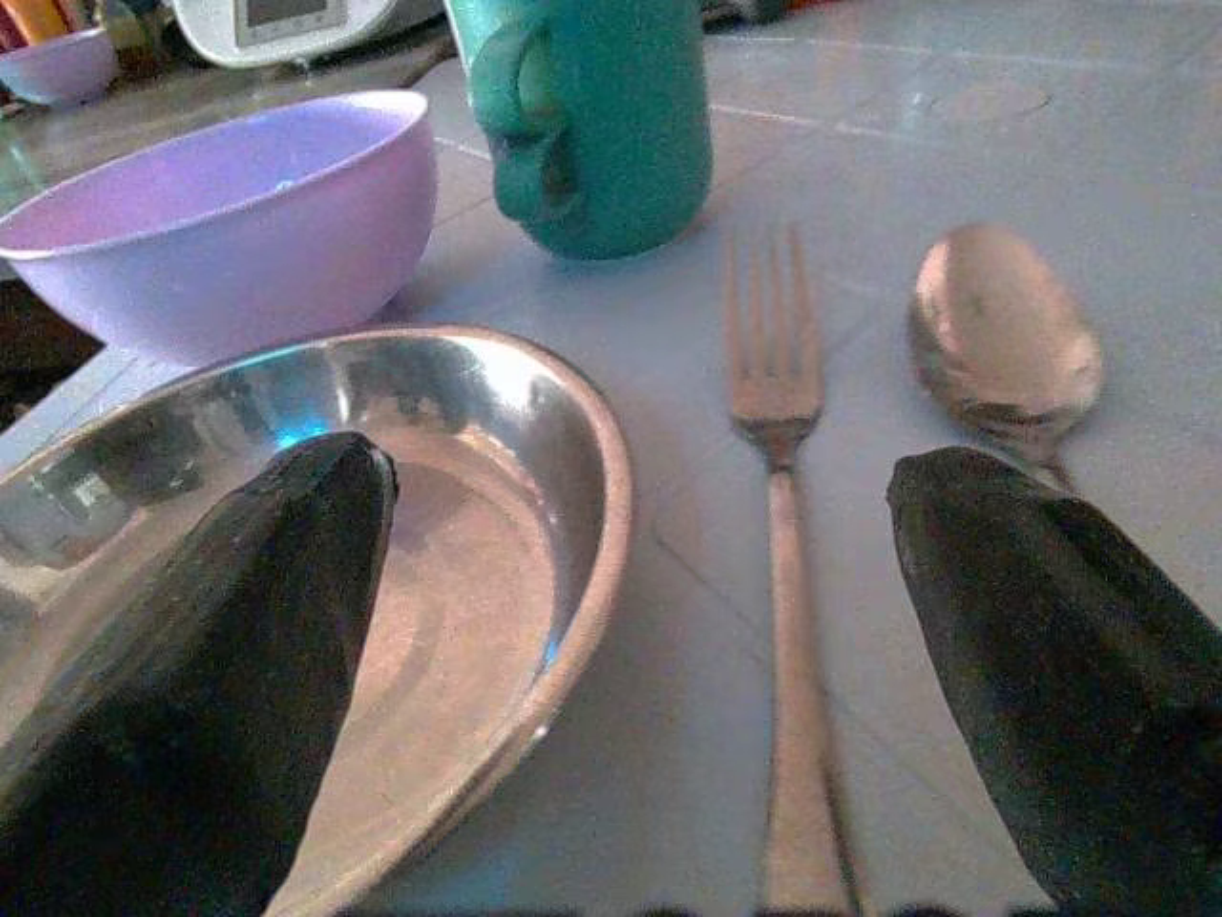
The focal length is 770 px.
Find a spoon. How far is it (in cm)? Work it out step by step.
Location: (1005, 335)
Edges: (918, 280), (1094, 404)
Apparent size = sqrt((1094 - 918)**2 + (404 - 280)**2) = 215 px
Actual size ~ 4.8 cm
Depth = focal length * actual size / apparent size = 770 * 4.8 / 215 = 17.2 cm
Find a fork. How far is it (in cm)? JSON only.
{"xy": [774, 413], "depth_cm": 18.2}
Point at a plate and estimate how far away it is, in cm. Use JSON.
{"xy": [461, 514], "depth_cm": 17.4}
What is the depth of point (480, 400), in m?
0.181
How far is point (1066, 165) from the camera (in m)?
0.266
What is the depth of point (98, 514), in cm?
18.3
